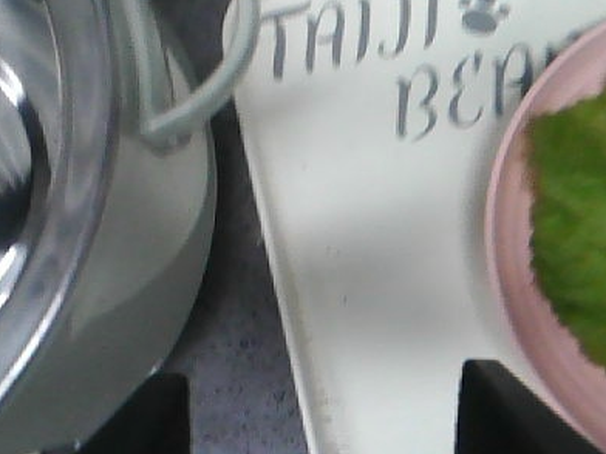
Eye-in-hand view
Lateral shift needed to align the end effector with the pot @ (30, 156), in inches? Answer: left by 4.3 in
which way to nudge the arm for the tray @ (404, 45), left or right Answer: right
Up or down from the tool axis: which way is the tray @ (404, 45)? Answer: up
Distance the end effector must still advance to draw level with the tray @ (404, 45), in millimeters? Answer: 226 mm
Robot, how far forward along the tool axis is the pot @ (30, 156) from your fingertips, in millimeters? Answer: 191 mm
